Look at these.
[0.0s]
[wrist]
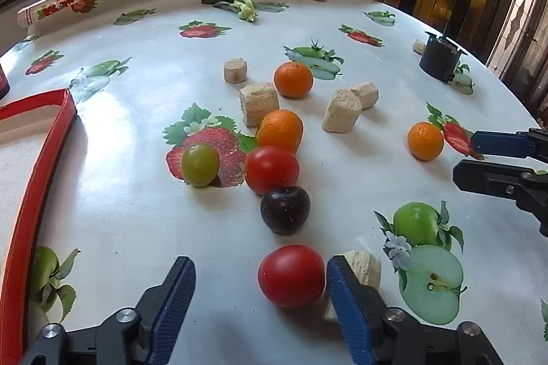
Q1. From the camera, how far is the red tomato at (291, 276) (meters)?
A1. 0.117 m

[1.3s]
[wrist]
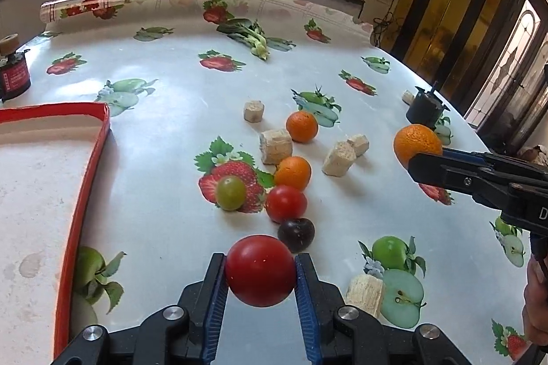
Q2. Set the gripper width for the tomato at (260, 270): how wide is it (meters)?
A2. 0.029 m

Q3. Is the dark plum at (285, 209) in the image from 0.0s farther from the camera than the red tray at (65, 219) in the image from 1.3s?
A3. no

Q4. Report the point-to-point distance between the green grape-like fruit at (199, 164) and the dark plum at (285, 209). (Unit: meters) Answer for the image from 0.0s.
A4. 0.060 m

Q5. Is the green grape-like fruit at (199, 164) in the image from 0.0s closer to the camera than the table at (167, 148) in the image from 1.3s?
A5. yes

